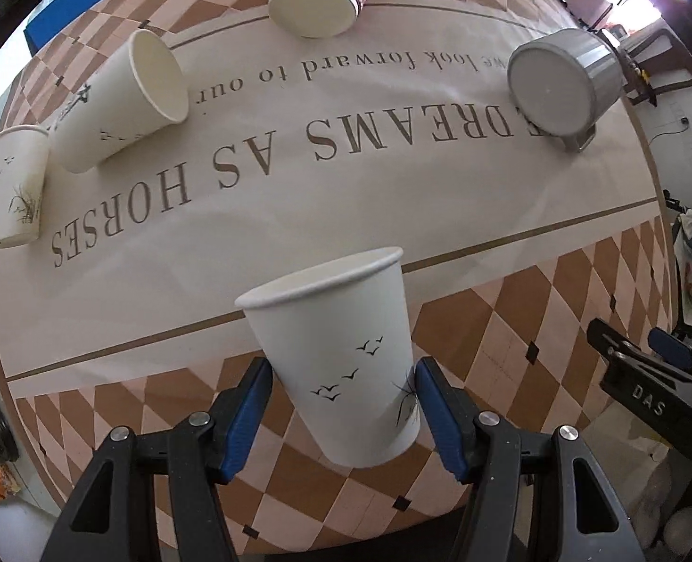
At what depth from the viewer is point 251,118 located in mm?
157

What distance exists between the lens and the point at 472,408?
0.075 metres

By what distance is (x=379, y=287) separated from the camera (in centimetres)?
9.1

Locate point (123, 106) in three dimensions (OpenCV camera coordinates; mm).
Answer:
(-118, -94, 98)

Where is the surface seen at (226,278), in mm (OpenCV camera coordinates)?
(-68, -2, 157)

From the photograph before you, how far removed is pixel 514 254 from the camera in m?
0.174

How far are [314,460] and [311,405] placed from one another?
0.094m

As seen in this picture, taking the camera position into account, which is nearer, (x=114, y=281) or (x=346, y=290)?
(x=346, y=290)

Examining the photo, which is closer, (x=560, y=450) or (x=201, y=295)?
(x=560, y=450)

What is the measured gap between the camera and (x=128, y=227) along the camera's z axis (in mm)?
149

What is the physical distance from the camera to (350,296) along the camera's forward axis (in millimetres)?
86

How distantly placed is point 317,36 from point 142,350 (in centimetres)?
25.4

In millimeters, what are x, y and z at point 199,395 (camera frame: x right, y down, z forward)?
(-92, 72, 154)

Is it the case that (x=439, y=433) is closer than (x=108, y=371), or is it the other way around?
(x=439, y=433)

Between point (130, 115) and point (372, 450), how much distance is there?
8.10 inches

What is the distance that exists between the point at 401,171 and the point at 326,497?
224 millimetres

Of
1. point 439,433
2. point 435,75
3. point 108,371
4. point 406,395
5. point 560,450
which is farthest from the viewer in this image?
point 435,75

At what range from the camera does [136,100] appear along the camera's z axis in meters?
0.100

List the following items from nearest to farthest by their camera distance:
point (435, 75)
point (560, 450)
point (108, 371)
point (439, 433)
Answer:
1. point (560, 450)
2. point (439, 433)
3. point (108, 371)
4. point (435, 75)

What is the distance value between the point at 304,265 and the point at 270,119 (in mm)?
97

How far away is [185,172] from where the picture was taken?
0.503 ft

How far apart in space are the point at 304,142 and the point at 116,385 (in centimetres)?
21.0

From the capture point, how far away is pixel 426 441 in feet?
0.552
